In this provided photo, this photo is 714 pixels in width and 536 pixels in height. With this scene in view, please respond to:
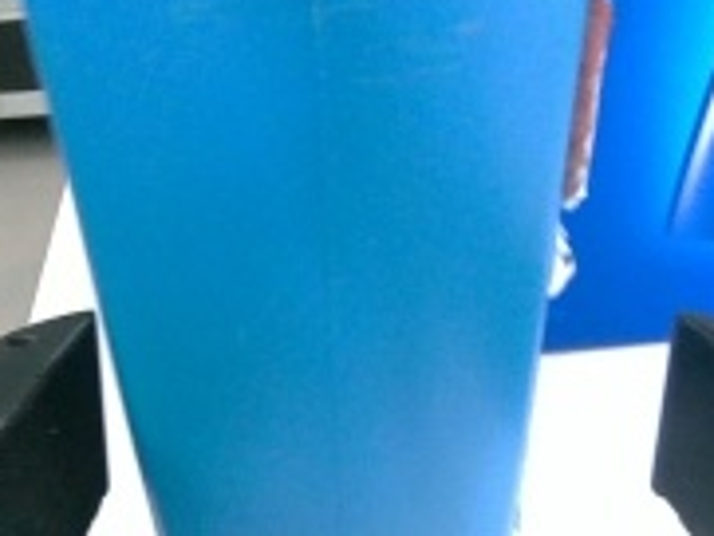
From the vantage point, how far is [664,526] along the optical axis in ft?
0.828

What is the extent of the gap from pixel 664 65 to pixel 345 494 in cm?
21.2

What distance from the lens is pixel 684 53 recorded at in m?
0.256

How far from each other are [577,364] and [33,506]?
26.2 cm

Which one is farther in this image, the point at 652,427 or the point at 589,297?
the point at 589,297

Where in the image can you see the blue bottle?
(317, 242)

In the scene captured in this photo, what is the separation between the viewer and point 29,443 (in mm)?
75

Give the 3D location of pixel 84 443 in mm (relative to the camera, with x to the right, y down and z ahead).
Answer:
(-29, 19, 90)

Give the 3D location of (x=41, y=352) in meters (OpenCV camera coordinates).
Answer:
(-0.032, 0.009, 0.086)

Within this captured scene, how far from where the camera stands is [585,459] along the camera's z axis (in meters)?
0.274

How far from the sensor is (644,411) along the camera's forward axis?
0.292 m

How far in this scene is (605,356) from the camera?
31.7cm

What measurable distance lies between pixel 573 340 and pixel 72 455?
255 mm

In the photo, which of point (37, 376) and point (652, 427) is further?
point (652, 427)

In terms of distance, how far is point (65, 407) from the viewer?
0.084 m

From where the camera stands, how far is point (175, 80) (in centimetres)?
6.6

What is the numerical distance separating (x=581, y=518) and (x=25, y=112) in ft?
6.641
